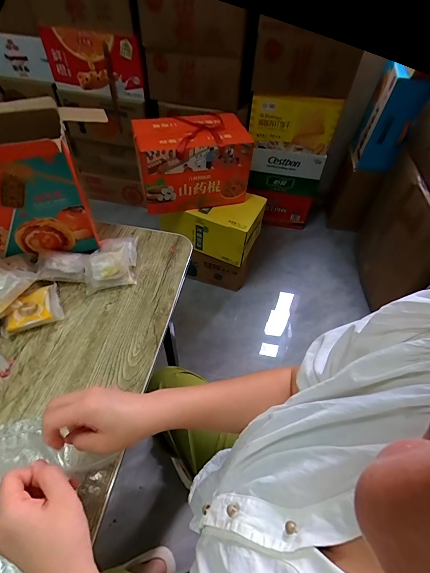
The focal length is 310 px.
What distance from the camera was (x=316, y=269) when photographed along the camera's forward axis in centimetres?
151.9

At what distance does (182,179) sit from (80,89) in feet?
2.991

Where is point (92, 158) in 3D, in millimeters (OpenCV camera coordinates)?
(-739, -767, 1835)

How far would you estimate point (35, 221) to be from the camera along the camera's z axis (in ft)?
1.885

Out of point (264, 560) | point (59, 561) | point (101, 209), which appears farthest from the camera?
point (101, 209)

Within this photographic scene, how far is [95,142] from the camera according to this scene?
1756 mm

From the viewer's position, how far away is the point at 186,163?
3.660 ft

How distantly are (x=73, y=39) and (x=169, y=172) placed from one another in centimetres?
90.8

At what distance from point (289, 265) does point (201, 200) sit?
0.611 meters

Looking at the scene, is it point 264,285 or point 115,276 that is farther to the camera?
point 264,285

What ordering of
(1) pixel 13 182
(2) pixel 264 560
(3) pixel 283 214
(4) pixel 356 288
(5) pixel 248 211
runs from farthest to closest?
(3) pixel 283 214 → (4) pixel 356 288 → (5) pixel 248 211 → (1) pixel 13 182 → (2) pixel 264 560

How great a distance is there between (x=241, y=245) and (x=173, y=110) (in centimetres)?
74.5

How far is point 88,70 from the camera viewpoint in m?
1.492

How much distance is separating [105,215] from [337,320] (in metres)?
1.565

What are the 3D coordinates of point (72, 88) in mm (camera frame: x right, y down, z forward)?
(-733, -1019, 1572)

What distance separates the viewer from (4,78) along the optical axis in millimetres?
1600

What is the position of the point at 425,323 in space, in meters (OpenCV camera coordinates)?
(0.169, 0.030, 0.245)

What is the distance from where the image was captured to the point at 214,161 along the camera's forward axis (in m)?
1.144

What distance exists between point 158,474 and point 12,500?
2.782 ft

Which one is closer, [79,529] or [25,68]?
[79,529]

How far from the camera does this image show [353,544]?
214 millimetres

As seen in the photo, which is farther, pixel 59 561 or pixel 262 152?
pixel 262 152

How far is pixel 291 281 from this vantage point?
5.038ft
